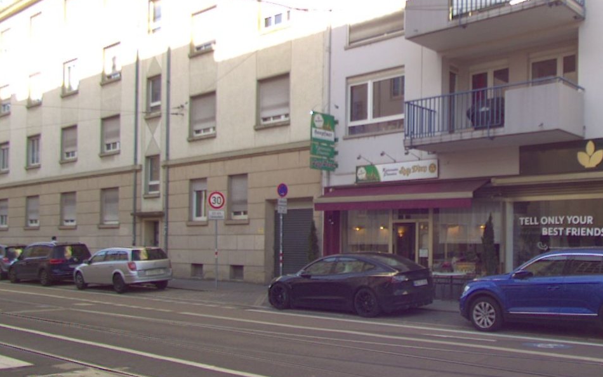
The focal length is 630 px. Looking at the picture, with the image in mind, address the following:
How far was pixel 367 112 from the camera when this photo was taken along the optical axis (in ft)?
63.7

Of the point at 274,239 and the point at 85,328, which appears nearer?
the point at 85,328

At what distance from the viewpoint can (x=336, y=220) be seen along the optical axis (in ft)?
66.4

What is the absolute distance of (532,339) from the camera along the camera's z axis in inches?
396

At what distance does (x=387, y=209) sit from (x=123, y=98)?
16.8 meters

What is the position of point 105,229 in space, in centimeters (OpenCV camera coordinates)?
(-890, 189, 3054)

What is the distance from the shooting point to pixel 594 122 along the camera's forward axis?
46.3ft

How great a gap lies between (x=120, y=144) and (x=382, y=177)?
15.5 m

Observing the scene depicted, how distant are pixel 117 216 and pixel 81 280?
282 inches

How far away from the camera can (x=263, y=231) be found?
73.8 feet

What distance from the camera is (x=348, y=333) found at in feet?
34.6

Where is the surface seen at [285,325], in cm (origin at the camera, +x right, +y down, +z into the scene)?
(-30, 256, 1212)

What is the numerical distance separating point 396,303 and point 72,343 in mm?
6509

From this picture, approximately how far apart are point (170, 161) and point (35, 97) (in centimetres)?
1446

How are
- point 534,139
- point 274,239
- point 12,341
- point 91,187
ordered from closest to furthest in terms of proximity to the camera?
point 12,341 < point 534,139 < point 274,239 < point 91,187

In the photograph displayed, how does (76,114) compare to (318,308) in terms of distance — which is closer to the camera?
(318,308)

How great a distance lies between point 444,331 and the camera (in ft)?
37.1

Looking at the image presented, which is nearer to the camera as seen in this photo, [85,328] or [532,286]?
[532,286]

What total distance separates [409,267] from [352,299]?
145 centimetres

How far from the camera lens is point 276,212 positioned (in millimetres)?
18821

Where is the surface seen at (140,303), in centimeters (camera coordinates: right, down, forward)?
(-439, 314, 1816)

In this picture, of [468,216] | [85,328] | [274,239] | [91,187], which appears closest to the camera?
[85,328]

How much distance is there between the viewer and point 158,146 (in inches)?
1095
